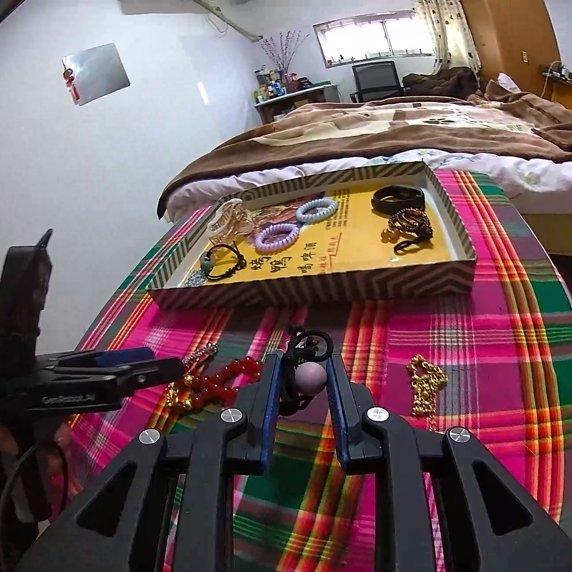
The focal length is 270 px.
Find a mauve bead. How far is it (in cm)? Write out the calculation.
Pixel: (311, 376)
Opposite edges: (310, 361), (310, 397)
Size in the image = 397 - 361 = 36 px
Actual size ≈ 1.5 cm
Depth = focal length · actual size / size in the image = 270 · 1.5 / 36 = 11.2 cm
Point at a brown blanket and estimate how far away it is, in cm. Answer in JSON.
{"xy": [413, 128], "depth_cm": 75.3}
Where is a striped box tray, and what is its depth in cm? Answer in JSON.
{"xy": [316, 285], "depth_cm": 20.9}
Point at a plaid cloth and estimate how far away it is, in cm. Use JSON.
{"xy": [501, 353], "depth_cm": 14.3}
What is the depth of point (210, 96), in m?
1.65
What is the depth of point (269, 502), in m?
0.12
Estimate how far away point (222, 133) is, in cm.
184.2
